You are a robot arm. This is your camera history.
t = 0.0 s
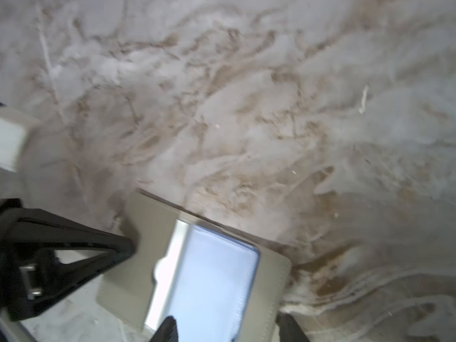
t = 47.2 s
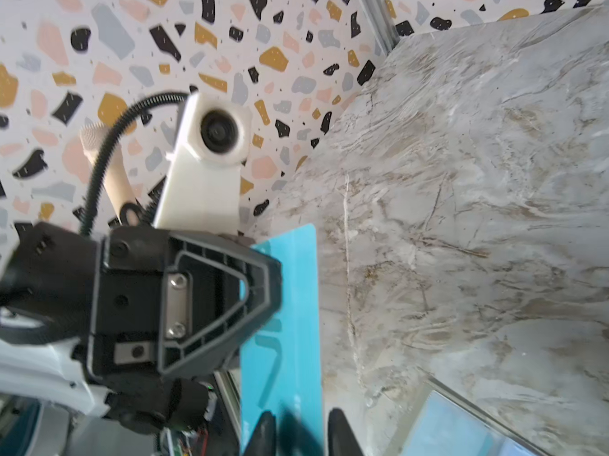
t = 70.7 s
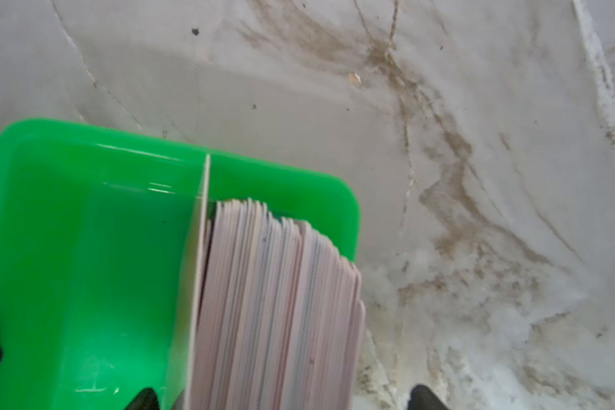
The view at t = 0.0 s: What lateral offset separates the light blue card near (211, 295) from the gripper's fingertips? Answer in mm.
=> Roughly 12 millimetres to the left for the light blue card near (211, 295).
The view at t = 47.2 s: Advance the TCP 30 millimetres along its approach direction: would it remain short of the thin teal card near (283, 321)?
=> No
